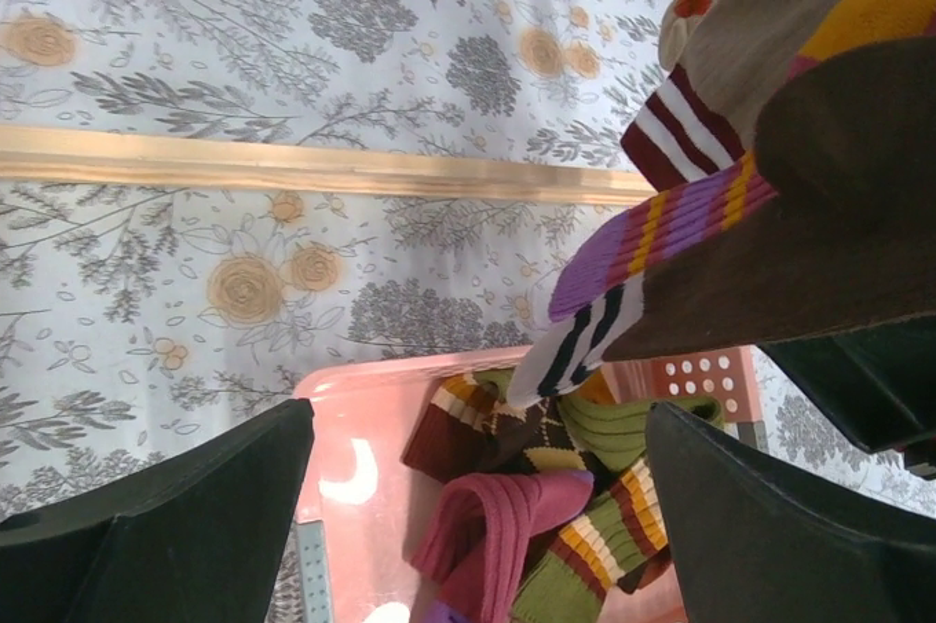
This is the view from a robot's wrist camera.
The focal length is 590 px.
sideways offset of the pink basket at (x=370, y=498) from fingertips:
left: 66 mm
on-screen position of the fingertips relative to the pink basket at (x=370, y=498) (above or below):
above
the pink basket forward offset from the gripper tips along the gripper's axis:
67 mm
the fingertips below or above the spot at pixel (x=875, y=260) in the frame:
below
